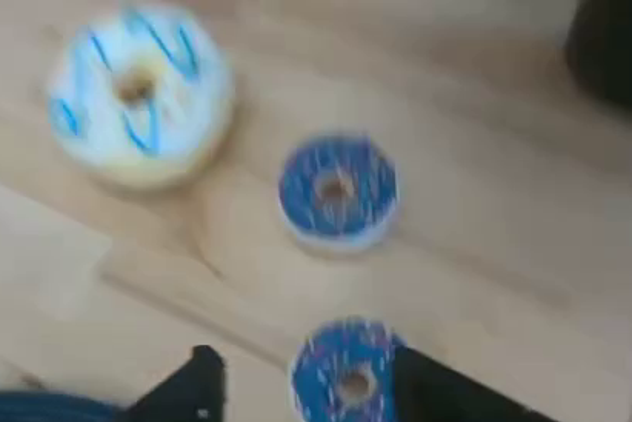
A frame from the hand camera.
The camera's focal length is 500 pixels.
Input: Moving the gripper left: does that take it away from the small blue-iced donut located at [342, 384]? Answer yes or no.
Output: yes
Input: To get to the larger cream donut located at [140, 93], must the small blue-iced donut located at [342, 384] move right or left in the picture?
Output: left
Input: In the photo, compared with the small blue-iced donut located at [342, 384], is the larger cream donut located at [140, 93] down or up?
Output: up
